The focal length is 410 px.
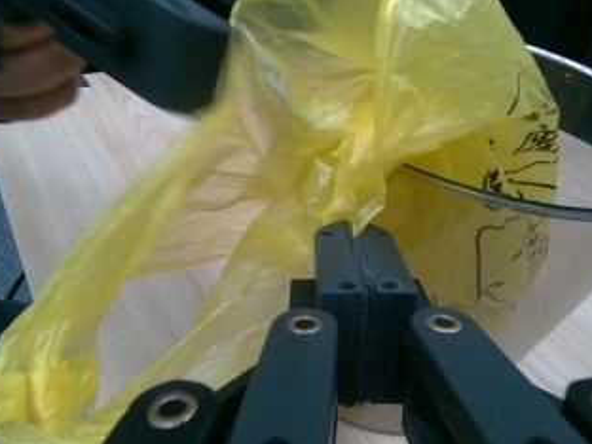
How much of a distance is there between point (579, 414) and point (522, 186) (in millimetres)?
92

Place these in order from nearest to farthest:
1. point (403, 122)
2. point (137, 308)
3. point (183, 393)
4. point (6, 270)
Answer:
1. point (183, 393)
2. point (403, 122)
3. point (137, 308)
4. point (6, 270)

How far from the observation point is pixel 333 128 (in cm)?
11.5

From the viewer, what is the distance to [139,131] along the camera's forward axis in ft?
1.310

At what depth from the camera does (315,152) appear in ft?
0.394

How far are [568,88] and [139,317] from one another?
26.1 cm

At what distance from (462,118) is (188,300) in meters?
0.201

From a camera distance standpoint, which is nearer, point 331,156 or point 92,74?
point 331,156

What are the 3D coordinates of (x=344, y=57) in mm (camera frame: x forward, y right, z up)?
(116, 14, 46)

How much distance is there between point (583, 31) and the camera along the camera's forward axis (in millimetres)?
1389

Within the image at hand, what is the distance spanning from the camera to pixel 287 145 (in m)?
0.121

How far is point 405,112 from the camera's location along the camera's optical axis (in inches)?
4.25

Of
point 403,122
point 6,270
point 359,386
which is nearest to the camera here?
point 359,386

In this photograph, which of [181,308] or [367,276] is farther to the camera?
[181,308]

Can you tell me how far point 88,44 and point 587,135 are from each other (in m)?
0.208

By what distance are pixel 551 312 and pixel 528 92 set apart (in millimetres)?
71

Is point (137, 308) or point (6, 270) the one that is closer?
point (137, 308)

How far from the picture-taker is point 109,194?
327mm

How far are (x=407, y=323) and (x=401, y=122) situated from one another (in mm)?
58

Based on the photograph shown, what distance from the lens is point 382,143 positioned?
0.107 meters

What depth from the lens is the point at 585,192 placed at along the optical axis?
0.187 meters

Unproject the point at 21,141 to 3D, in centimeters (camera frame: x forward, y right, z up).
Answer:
(36.7, -23.8, 7.0)

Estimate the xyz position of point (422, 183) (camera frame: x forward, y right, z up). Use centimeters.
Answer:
(9.9, 3.1, 0.9)
